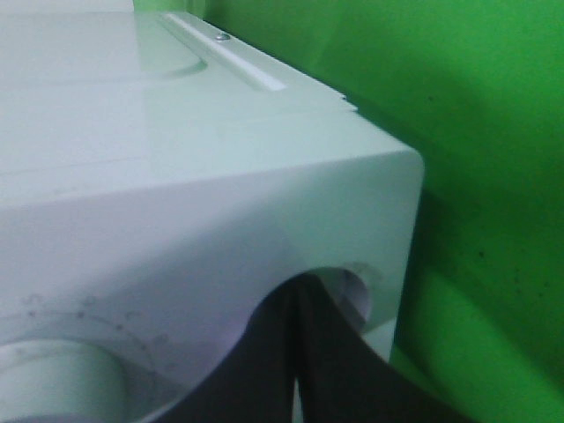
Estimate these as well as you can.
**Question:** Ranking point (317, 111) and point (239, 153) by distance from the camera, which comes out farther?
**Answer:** Point (317, 111)

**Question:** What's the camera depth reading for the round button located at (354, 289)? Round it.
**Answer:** Approx. 12 cm

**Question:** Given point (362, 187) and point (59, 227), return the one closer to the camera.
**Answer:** Point (59, 227)

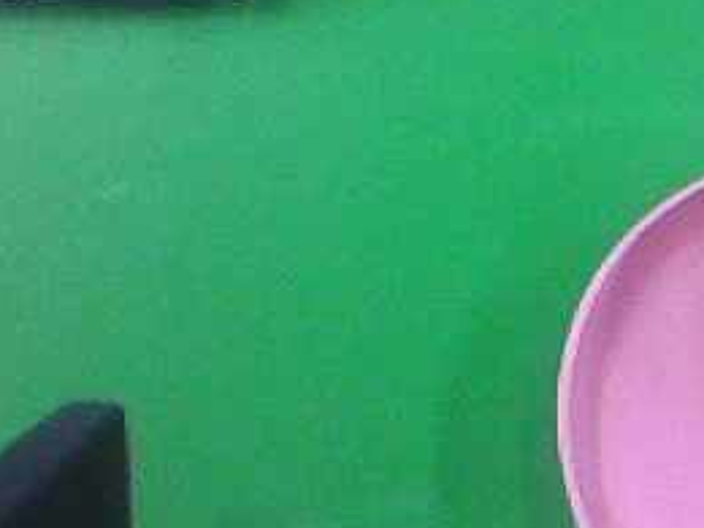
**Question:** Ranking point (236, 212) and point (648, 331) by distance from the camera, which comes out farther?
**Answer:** Point (236, 212)

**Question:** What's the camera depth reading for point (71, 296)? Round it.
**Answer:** Approx. 47 cm

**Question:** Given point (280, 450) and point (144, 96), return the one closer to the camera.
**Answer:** Point (280, 450)

